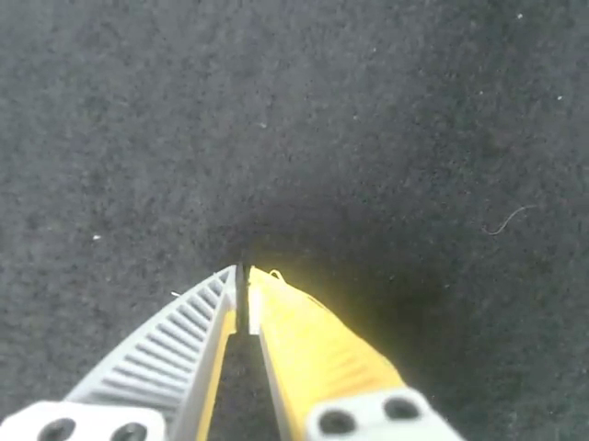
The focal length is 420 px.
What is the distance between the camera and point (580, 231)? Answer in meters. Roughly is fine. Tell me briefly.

Estimated at 0.16 meters.

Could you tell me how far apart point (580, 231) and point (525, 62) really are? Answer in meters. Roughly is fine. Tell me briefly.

approx 0.07 meters

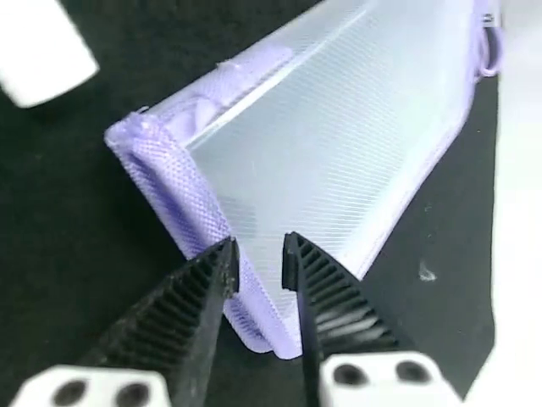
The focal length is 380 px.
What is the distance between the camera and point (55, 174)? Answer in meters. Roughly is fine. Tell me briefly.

Estimated at 0.11 meters.

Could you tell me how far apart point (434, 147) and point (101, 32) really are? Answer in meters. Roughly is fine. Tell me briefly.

approx 0.25 meters

